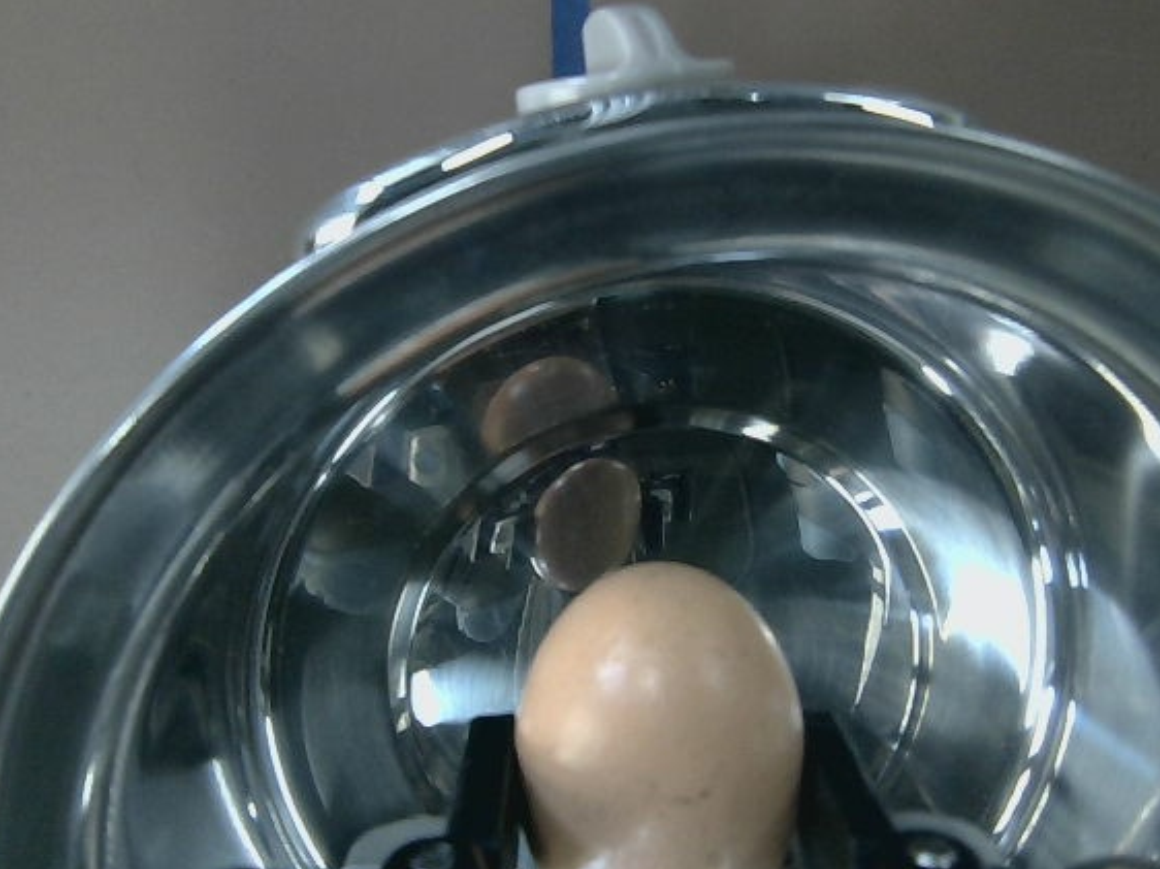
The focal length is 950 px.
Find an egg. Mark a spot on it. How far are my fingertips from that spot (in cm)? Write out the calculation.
Where the fingertips would meet: at (651, 771), depth: about 16.0 cm
Egg: at (661, 735), depth: about 13.2 cm
Ahead = object depth - fingertip depth = 13.2 - 16.0 = -2.8 cm
Right of the fingertips: about -0.1 cm
Down from the fingertips: about -1.5 cm
Straight-line distance = sqrt(ahead^2 + right^2 + down^2) = sqrt((-2.8)^2 + (-0.1)^2 + (-1.5)^2) = 3.2 cm
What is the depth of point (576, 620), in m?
0.146
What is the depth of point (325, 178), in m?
0.248
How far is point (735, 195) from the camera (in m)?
0.131
